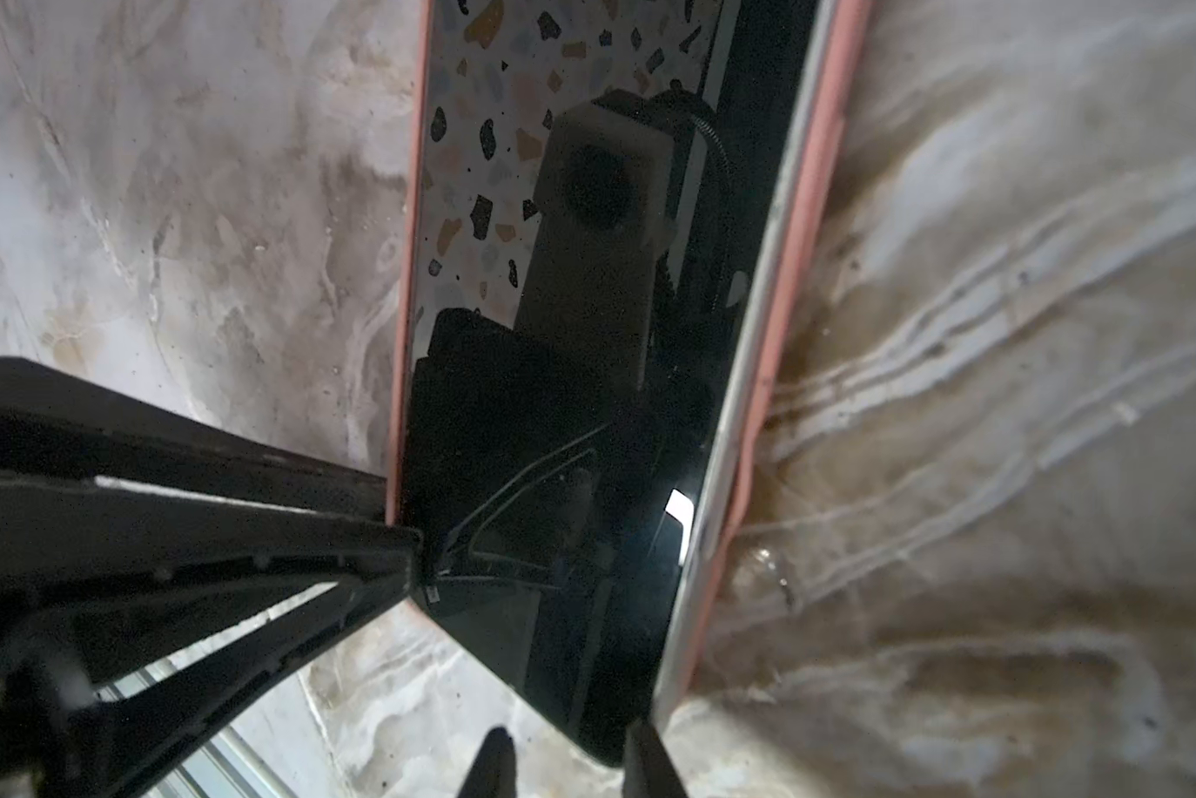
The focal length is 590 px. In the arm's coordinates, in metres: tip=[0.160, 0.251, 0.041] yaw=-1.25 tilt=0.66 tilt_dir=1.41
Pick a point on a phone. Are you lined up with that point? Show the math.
Phone: at (643, 50)
Where the gripper would land if lowered straight down: (604, 714)
Error right in the picture: about 0.004 m
Error up in the picture: about 0.101 m
Picture right, in the arm's axes = (cos(yaw), sin(yaw)) = (cos(-1.25), sin(-1.25)) = (0.315, -0.949)
Picture up, in the arm's axes = (-sin(yaw), cos(yaw)) = (0.949, 0.315)
Move = error right * picture right + error up * picture up = 0.004 * (0.315, -0.949) + 0.101 * (0.949, 0.315) = (0.097, 0.028) m
Target = tip + move = (0.160, 0.251) + (0.097, 0.028) = (0.257, 0.279) m
Length of the move = sqrt(0.097^2 + 0.028^2) = 0.101 m
Lined up (within 0.02 m)? 0.101 >= 0.02, so no
